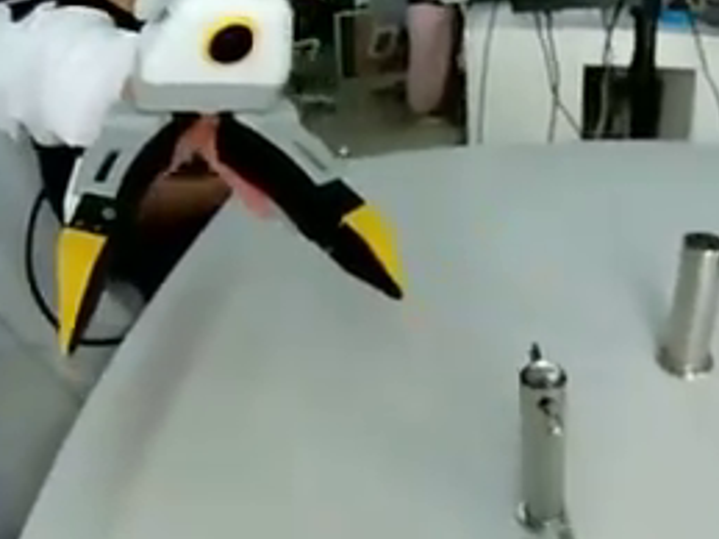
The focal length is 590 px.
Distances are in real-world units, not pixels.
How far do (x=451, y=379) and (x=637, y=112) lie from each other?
2.416 ft

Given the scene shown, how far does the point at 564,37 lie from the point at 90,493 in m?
1.857

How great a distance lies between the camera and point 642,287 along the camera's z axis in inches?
11.75

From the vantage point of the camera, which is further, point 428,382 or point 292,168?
point 292,168

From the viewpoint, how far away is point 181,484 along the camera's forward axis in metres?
0.233

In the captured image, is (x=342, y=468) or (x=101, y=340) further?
(x=101, y=340)

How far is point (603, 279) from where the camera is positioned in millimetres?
314

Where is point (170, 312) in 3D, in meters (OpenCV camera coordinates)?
(-0.125, 0.022, 0.373)

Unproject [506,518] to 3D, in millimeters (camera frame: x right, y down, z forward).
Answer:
(48, 84, 184)

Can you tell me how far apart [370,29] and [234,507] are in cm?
494.7

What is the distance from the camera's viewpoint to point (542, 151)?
0.538 metres

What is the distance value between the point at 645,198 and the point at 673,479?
0.284m

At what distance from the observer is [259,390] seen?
280 mm

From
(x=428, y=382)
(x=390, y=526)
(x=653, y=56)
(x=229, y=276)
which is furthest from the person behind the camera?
(x=653, y=56)

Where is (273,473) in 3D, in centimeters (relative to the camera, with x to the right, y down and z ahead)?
(-3.8, 7.9, 22.8)

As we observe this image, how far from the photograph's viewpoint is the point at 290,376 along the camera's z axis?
0.285m

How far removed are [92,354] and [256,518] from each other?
19.9 cm

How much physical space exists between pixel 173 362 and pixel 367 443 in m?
0.141

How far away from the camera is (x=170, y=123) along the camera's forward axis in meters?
0.280

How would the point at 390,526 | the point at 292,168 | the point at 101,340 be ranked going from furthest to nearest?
the point at 101,340
the point at 292,168
the point at 390,526

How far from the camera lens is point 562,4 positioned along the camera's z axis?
0.650 m

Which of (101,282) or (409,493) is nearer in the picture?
(409,493)

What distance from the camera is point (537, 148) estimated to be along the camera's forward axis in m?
0.546
